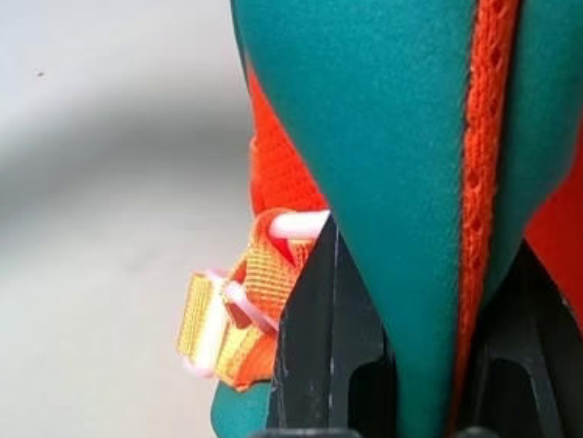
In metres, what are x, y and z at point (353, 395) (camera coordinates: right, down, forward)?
(0.008, 0.022, 0.078)

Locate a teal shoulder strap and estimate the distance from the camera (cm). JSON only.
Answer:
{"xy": [387, 28], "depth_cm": 6.6}

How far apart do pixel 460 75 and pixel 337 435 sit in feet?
0.13

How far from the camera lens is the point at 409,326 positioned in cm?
8.1

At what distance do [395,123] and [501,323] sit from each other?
3.3cm

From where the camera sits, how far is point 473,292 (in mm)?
77

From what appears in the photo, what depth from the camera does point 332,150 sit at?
7.8 centimetres

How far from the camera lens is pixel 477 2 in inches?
2.39

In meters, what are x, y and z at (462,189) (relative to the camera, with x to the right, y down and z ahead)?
(0.020, -0.003, 0.070)

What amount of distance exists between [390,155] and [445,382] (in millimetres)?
33

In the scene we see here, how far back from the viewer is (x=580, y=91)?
0.210 ft

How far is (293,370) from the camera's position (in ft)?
0.27

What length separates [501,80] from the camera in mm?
63

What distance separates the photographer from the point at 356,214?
0.263 ft

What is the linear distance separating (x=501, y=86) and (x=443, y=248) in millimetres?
21
